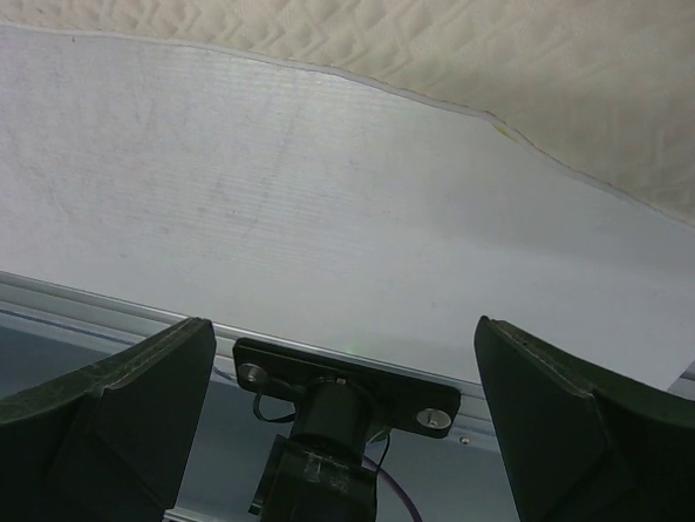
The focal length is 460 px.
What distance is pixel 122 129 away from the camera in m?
0.282

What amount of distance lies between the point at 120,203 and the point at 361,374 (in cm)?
22.5

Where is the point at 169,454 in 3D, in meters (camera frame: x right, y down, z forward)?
(-0.043, 0.047, 0.111)

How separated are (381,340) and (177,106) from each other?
21.4cm

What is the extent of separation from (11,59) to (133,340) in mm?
255

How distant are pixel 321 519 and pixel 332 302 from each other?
141 millimetres

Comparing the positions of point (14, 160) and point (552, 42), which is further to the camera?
point (14, 160)

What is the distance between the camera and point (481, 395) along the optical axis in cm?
37.0

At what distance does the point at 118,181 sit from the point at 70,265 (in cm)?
12.3

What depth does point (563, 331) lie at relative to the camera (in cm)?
30.4

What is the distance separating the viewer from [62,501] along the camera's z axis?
7.0cm

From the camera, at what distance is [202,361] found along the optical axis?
0.136 m

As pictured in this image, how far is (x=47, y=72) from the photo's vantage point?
10.52 inches

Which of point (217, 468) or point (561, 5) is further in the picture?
point (217, 468)

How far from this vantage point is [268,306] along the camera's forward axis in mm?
359

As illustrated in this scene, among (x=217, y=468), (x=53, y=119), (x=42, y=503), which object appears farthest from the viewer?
(x=217, y=468)

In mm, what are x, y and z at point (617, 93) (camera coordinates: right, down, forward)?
(86, -54, 147)

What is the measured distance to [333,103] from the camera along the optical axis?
24.0cm

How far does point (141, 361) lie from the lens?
3.93 inches

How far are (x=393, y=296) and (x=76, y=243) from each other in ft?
0.835

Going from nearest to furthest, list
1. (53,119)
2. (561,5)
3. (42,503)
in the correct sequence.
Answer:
(42,503)
(561,5)
(53,119)

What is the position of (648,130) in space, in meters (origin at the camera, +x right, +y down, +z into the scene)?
(0.100, -0.043, 0.153)
